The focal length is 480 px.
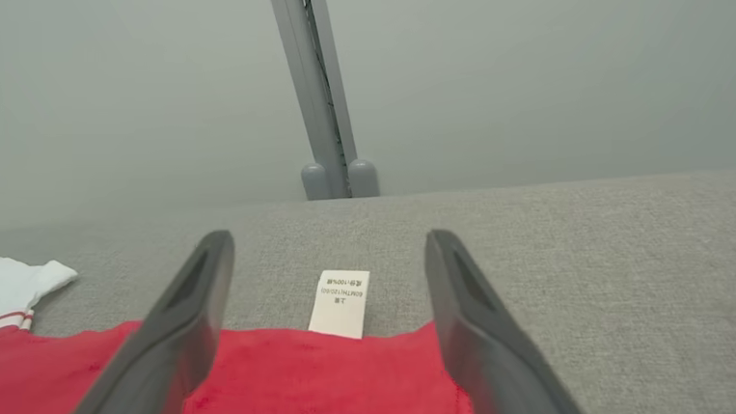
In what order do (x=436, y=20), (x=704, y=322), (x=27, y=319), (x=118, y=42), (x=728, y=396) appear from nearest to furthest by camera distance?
(x=728, y=396), (x=704, y=322), (x=27, y=319), (x=436, y=20), (x=118, y=42)

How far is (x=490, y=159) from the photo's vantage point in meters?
0.637

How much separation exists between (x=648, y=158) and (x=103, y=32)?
0.720 m

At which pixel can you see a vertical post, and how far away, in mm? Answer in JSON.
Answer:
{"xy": [300, 27], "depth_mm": 586}

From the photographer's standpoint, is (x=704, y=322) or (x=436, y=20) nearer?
(x=704, y=322)

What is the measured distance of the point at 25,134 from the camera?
28.50 inches

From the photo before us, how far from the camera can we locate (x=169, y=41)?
0.611m

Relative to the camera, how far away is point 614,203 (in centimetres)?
30.1

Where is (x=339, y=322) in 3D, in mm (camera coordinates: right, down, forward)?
(-14, 52, 215)

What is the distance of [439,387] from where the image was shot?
0.589ft

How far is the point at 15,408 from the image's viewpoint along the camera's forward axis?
8.26 inches

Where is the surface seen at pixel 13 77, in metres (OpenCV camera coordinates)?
(-0.543, -0.198, 0.670)

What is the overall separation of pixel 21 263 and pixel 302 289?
0.235 metres

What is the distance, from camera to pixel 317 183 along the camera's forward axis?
0.689 metres

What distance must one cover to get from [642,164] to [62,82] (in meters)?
0.800

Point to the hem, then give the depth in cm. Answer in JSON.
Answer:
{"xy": [319, 338], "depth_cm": 21.4}

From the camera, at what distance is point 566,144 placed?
2.003ft

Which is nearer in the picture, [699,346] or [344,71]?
[699,346]

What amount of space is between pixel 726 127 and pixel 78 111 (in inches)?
33.79
